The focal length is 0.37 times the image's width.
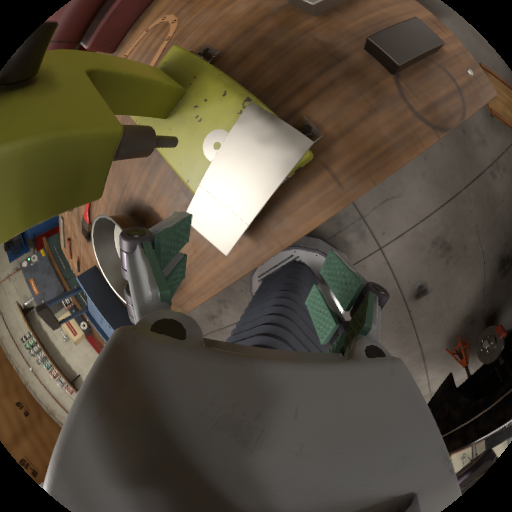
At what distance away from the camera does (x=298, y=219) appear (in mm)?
235

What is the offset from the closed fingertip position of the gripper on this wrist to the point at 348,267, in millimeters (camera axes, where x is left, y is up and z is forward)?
(-57, 1, -23)

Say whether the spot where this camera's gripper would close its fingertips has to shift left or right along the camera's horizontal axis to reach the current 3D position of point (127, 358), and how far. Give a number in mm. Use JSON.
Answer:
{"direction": "left", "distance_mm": 22}

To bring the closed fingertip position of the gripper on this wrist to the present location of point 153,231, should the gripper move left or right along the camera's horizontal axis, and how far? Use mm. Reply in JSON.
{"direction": "left", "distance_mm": 48}

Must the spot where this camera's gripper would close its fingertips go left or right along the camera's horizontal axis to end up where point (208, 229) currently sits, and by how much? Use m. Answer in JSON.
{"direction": "left", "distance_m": 0.060}

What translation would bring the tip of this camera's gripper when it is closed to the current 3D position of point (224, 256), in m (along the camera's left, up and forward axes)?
(0.050, 0.007, 0.172)

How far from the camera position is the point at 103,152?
0.058 meters

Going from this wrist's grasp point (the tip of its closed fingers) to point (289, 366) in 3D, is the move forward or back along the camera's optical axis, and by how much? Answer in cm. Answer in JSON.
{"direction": "back", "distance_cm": 9.5}

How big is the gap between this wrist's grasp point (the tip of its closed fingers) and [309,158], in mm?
125

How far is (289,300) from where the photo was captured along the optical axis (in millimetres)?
677

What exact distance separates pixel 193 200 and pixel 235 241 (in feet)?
0.248

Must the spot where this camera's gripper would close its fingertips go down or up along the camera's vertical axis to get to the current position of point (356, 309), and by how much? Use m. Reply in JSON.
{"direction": "down", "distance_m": 0.021}

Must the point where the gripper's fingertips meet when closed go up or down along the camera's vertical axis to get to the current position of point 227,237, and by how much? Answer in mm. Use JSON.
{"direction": "up", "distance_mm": 31}

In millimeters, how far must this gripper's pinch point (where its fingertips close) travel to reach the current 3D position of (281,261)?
864

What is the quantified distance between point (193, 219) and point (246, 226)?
76mm

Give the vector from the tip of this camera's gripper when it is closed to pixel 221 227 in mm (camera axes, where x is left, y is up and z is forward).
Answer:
(42, 43, 99)

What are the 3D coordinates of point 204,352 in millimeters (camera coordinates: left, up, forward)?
(10, -19, 32)

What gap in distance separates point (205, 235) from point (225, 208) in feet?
0.162

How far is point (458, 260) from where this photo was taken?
777mm

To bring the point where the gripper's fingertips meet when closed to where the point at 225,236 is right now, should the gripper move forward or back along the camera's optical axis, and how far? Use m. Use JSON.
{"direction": "forward", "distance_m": 0.103}
